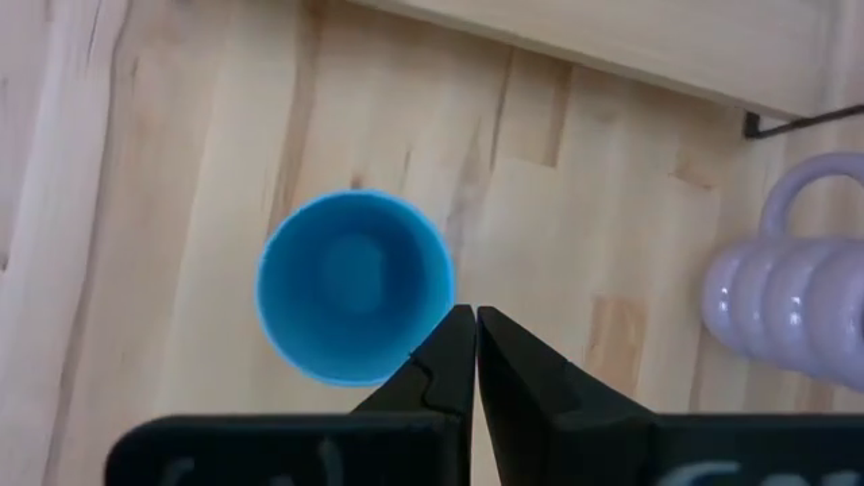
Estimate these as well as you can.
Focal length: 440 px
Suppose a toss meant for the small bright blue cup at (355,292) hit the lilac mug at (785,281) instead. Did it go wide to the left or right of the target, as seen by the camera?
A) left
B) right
B

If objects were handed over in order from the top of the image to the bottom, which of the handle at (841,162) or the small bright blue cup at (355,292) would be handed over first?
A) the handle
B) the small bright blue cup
A

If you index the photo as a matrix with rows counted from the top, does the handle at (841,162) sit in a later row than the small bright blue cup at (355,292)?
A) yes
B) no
B

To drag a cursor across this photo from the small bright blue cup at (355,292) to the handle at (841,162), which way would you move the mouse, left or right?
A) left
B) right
B

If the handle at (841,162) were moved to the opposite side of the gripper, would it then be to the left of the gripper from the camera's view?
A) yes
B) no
A

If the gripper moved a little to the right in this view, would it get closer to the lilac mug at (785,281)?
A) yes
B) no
A

